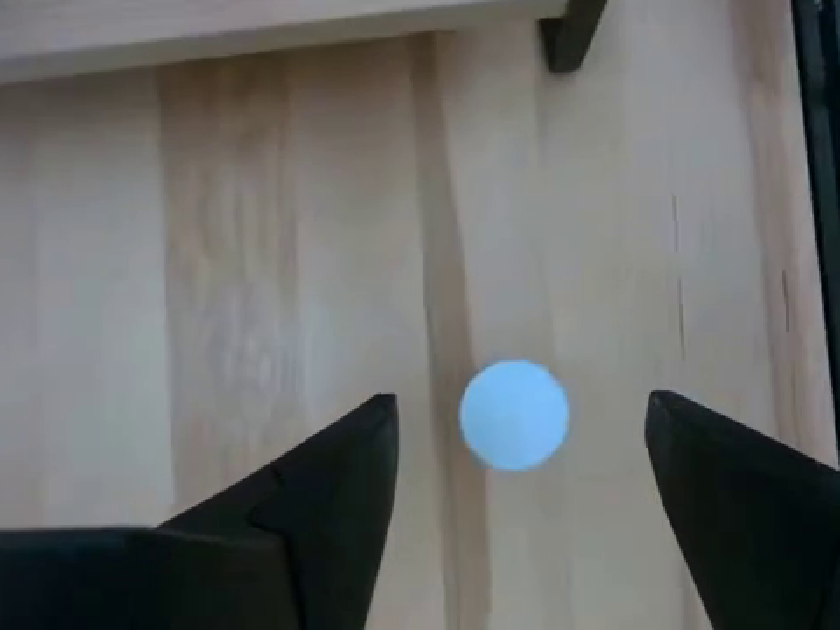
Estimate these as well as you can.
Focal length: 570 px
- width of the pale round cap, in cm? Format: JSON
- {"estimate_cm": 2.6}
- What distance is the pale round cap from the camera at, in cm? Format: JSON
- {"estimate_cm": 13.5}
